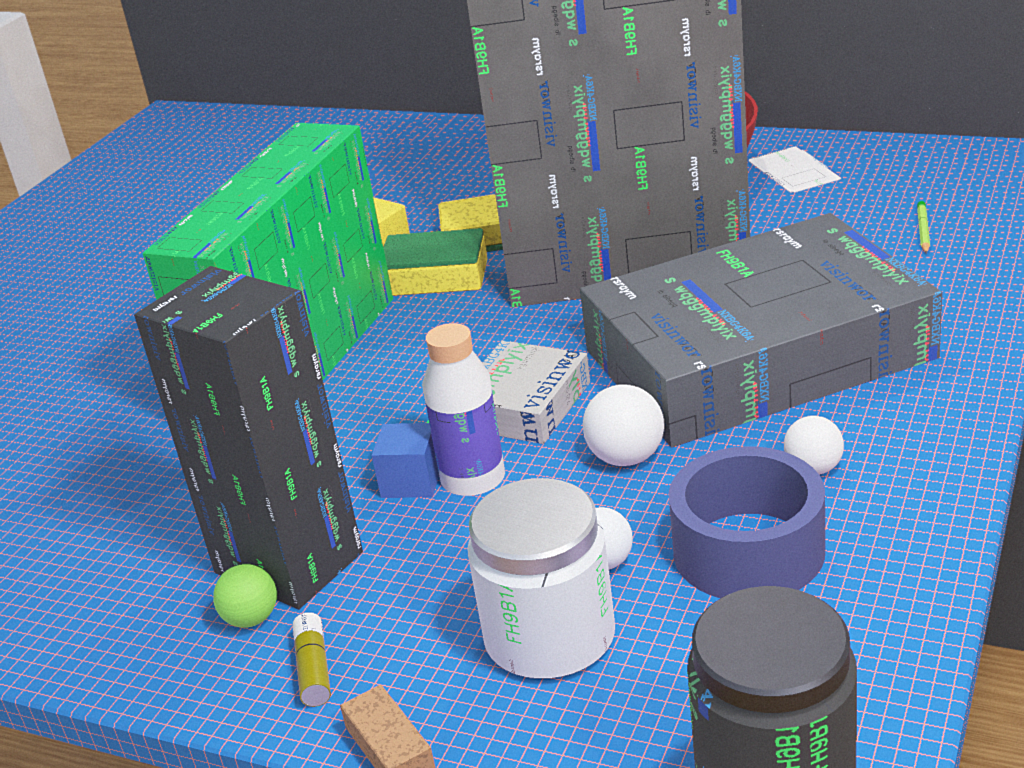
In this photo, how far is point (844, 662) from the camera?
0.668 m

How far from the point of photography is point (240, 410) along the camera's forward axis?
33.28 inches

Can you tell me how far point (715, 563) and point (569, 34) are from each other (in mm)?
441

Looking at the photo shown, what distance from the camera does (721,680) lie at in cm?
66.8

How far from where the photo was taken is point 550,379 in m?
1.069

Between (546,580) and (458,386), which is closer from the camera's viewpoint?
(546,580)

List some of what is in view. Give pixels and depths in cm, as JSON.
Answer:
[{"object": "block", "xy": [405, 461], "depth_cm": 99.8}]

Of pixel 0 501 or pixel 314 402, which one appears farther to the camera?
pixel 0 501

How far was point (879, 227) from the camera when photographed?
1.258 metres

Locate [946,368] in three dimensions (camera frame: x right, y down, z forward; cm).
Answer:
(32.2, -1.2, 106.5)

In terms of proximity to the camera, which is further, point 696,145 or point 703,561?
point 696,145

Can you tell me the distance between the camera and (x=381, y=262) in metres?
1.231

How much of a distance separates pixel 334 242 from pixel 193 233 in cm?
14.5

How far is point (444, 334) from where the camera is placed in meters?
0.965

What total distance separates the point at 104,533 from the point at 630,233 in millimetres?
480

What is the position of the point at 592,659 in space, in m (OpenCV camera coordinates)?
(0.047, 0.162, 0.846)

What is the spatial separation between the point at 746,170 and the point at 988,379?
0.842ft

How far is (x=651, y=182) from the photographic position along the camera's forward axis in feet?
3.810
